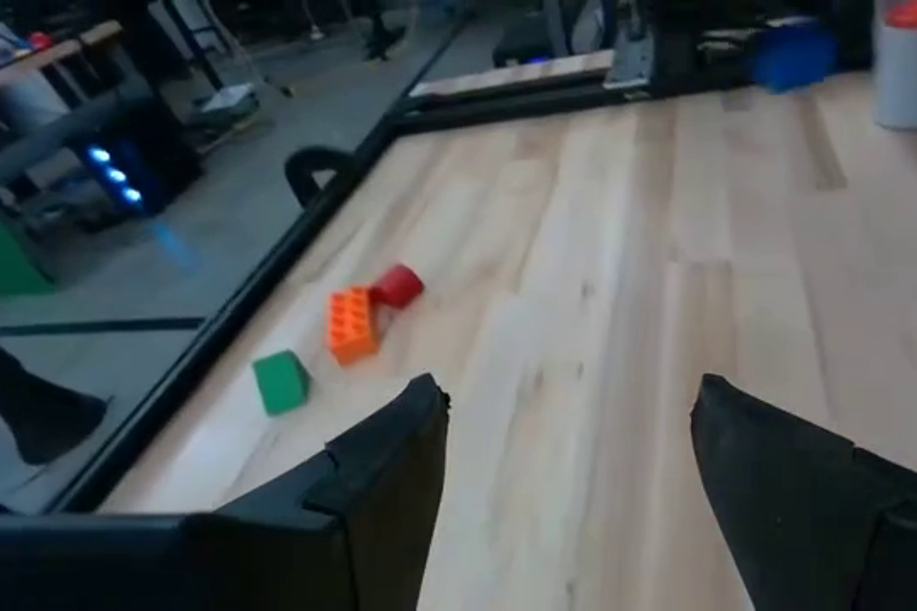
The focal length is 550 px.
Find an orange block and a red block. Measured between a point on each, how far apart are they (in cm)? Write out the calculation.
Orange block: at (350, 314), depth ≈ 42.0 cm
Red block: at (399, 287), depth ≈ 44.4 cm
Gap across the image ≈ 3.9 cm
Depth gap = 44.4 − 42.0 = 2.4 cm
Distance = √(gap across the image² + depth gap²) = √(3.9² + 2.4²) = 4.6 cm
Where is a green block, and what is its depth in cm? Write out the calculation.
Pixel: (282, 375)
Edge pixels: (274, 356), (291, 407)
Apparent size = √((291 − 274)² + (407 − 356)²) = 54 px
Physical size ≈ 3.9 cm
Depth = focal length × physical size / apparent size = 550 × 3.9 / 54 = 39.7 cm
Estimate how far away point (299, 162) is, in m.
0.656
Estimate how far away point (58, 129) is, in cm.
293.9
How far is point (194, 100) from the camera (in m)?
4.346
